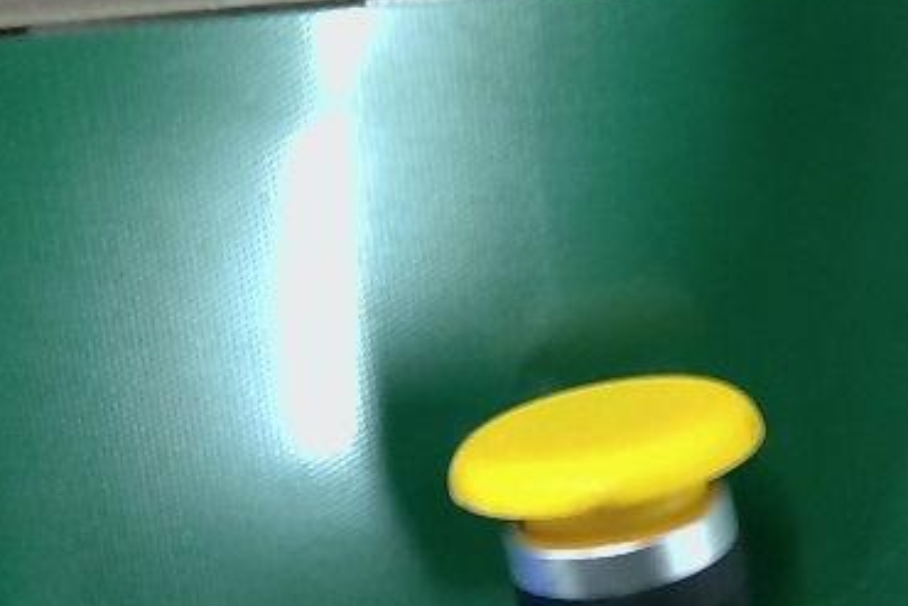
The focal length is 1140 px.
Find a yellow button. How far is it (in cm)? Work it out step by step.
Location: (609, 462)
Edges: (450, 489), (762, 434)
Span in the image = √((762 − 450)² + (489 − 434)²) = 317 px
Real span ≈ 4.2 cm
Depth = focal length × real span / span in the image = 1140 × 4.2 / 317 = 15.1 cm
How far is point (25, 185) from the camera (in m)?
0.163
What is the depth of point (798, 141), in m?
0.164
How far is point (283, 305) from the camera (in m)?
0.167
